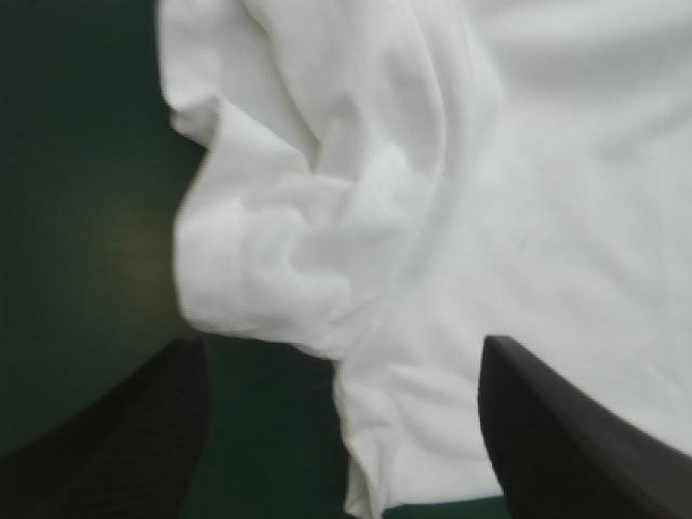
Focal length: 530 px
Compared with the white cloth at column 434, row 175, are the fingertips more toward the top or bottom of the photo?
Bottom.
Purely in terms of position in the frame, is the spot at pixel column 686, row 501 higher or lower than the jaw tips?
Lower.
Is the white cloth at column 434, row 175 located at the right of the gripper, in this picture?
Yes.
